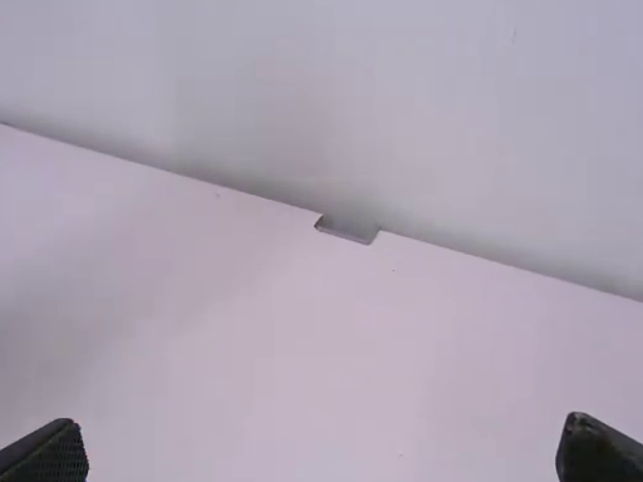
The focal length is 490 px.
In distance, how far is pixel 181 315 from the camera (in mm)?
414

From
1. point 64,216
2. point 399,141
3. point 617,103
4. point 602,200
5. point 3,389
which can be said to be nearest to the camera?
point 3,389

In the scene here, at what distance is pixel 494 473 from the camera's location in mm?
310

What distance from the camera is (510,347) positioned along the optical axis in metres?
0.398

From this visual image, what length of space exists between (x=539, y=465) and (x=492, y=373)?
2.97 inches

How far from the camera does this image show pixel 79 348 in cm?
38.3

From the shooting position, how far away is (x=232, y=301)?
0.430 meters

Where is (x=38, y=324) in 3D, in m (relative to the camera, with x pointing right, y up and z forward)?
(-0.235, -0.069, 0.401)

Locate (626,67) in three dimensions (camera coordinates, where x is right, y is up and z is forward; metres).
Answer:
(0.230, 0.131, 0.377)

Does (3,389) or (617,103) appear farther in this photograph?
(617,103)

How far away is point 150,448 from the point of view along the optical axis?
0.316m

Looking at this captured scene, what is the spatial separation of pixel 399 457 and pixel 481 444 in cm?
5.7

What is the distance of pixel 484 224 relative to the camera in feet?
1.625

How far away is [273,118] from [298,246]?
146mm

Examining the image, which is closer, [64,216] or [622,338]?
[622,338]

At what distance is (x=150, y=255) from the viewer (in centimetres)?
47.9

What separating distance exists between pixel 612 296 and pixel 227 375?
0.353m

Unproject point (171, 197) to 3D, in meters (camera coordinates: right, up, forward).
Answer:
(-0.172, 0.049, 0.565)

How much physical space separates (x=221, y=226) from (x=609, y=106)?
0.369m

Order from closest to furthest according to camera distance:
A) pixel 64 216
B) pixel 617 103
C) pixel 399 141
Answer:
pixel 617 103
pixel 399 141
pixel 64 216

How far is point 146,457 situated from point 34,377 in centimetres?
11.8

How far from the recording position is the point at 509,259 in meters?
0.504

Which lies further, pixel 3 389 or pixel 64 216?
pixel 64 216
